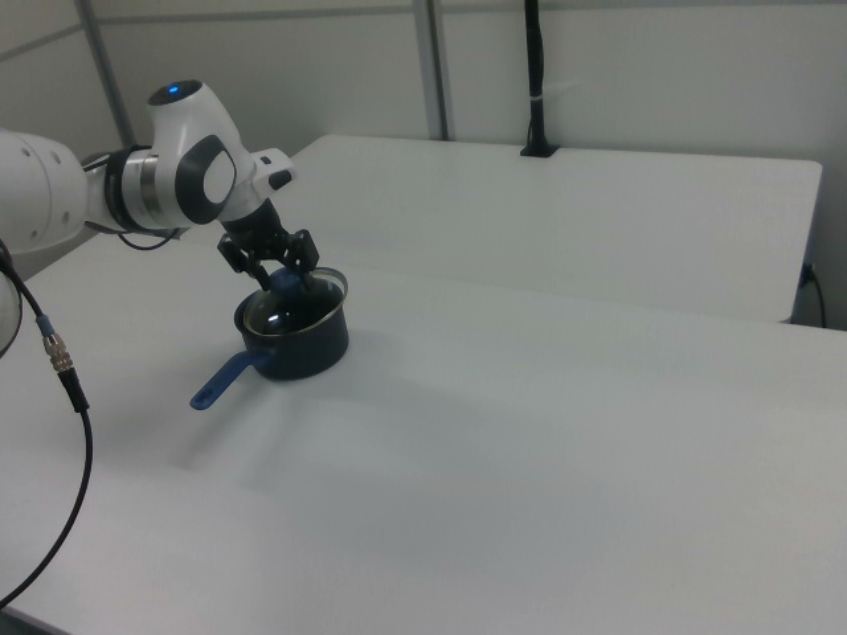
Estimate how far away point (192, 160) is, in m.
0.936
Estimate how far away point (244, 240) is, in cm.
110.7
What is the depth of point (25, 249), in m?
0.733
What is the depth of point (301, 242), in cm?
112.5
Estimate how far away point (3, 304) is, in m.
0.605
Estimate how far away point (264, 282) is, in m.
1.226
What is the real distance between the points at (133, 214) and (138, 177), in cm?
4.7
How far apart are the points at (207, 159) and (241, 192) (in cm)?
10.6
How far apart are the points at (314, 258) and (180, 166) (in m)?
0.285
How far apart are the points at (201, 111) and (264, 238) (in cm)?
20.8
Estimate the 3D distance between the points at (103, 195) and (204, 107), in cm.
15.8
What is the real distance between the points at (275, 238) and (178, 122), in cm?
23.4
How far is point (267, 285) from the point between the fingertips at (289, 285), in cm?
3.5
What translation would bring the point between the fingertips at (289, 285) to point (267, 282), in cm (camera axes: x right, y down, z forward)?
-3.4, -0.4, 0.9
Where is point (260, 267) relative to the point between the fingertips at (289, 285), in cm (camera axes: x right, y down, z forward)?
-4.2, -2.6, -1.0
